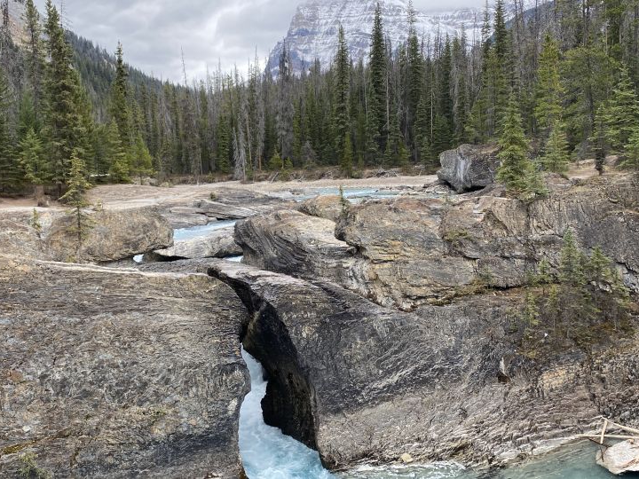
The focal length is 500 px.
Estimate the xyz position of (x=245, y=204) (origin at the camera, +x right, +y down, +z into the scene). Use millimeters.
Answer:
(-5507, -2592, 36410)

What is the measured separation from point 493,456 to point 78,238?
54.5 feet

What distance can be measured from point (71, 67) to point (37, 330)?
28509 millimetres

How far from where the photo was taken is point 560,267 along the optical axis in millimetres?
15886

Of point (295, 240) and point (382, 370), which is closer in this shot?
point (382, 370)

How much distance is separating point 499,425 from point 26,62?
57989 mm

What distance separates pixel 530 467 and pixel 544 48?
38.5 metres

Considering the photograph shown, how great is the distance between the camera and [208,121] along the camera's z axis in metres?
78.5

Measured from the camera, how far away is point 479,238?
1702cm

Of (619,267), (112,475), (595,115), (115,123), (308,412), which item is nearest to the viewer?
(112,475)

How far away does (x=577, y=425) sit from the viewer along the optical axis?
13589 millimetres

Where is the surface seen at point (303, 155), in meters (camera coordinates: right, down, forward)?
(-2.22, -11.63, 68.73)

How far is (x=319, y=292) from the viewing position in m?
14.4

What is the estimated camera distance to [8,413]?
10.8 meters

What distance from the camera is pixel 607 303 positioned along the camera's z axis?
52.4ft

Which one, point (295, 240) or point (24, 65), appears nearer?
point (295, 240)

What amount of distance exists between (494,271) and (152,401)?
37.0ft

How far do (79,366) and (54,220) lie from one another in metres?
11.2

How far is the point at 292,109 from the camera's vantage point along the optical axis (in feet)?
241

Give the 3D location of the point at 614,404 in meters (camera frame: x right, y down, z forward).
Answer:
(7.96, 4.48, 13.89)

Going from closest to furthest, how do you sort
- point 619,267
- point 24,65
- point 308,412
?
point 308,412
point 619,267
point 24,65

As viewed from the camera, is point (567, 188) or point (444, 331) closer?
point (444, 331)

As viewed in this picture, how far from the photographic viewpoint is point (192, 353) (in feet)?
42.3
